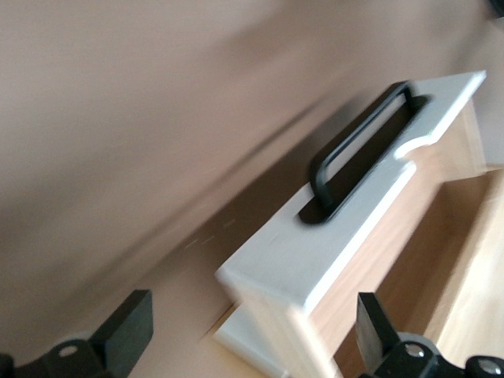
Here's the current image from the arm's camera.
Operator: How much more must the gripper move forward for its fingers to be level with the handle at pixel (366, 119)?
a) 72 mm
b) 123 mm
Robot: b
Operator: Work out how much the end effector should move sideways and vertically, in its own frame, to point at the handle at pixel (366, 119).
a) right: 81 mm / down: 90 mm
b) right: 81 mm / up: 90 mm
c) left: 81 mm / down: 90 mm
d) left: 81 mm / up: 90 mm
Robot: b
